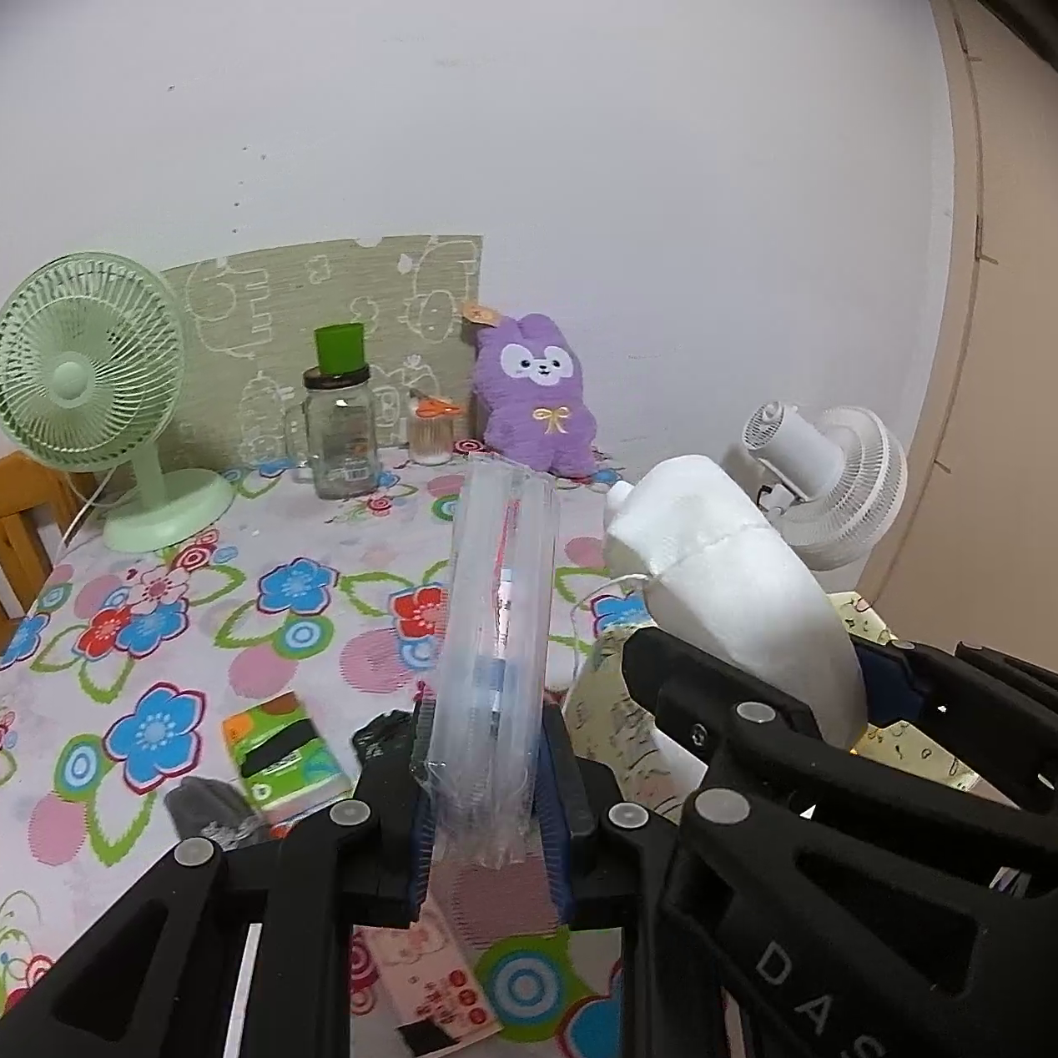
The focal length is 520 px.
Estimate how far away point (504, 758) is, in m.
0.091
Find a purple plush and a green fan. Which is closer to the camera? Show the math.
Purple plush: pixel (539, 400), depth ≈ 56.0 cm
Green fan: pixel (92, 391), depth ≈ 32.5 cm
Comparison: 32.5 < 56.0
Closer: green fan
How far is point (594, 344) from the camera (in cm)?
65.6
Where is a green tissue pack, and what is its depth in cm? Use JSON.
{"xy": [279, 755], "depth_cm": 26.7}
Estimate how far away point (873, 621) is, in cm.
25.4
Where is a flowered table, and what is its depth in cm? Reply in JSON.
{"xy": [159, 633], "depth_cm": 37.4}
